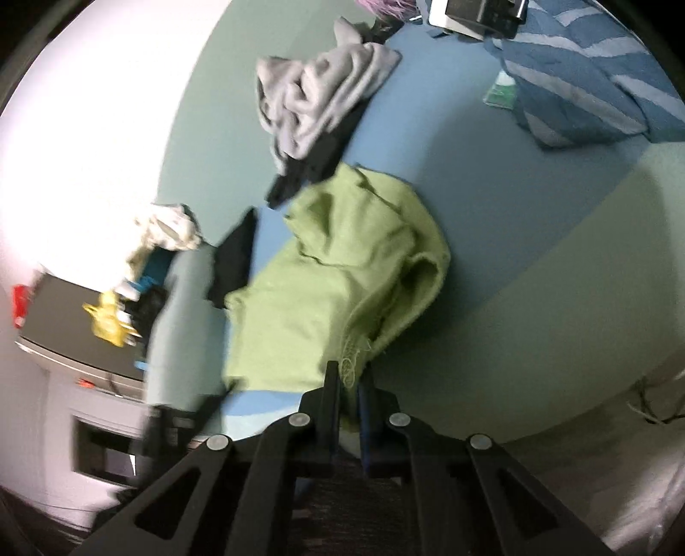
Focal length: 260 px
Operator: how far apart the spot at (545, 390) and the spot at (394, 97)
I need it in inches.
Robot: 14.0 in.
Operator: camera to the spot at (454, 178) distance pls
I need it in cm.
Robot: 18.5 cm.
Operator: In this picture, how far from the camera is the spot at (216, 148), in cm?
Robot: 53.2 cm.
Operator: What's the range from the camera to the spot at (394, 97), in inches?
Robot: 10.8 in.
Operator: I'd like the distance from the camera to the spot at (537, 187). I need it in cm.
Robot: 12.6 cm.
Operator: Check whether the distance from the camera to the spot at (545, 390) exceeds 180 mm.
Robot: No.
